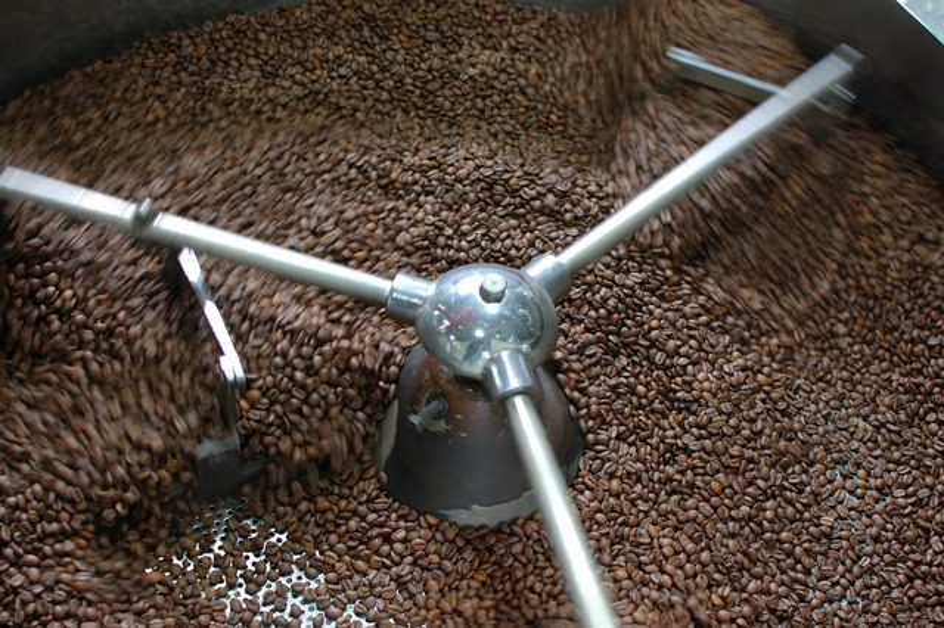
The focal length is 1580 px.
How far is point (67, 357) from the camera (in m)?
1.114
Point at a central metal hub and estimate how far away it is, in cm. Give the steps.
Position in the image: (486, 319)
Endpoints: (416, 323), (555, 314)
Apparent size = √((555 - 416)² + (323 - 314)²) = 139 px
Physical size ≈ 8.6 cm
Depth = focal length · physical size / apparent size = 1580 · 8.6 / 139 = 97.8 cm
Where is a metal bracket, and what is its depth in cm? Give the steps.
Position in the image: (747, 83)
Endpoints: (665, 55), (848, 106)
Apparent size = √((848 - 665)² + (106 - 55)²) = 190 px
Physical size ≈ 15.1 cm
Depth = focal length · physical size / apparent size = 1580 · 15.1 / 190 = 125.6 cm
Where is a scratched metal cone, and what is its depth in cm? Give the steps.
Position in the image: (465, 445)
Endpoints: (381, 432), (578, 463)
Apparent size = √((578 - 381)² + (463 - 432)²) = 199 px
Physical size ≈ 14.1 cm
Depth = focal length · physical size / apparent size = 1580 · 14.1 / 199 = 111.9 cm
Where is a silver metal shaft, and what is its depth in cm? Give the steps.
Position in the image: (713, 158)
Endpoints: (565, 264), (854, 52)
Apparent size = √((854 - 565)² + (264 - 52)²) = 358 px
Physical size ≈ 24.9 cm
Depth = focal length · physical size / apparent size = 1580 · 24.9 / 358 = 109.9 cm
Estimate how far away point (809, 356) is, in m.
1.217
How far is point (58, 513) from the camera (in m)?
1.070
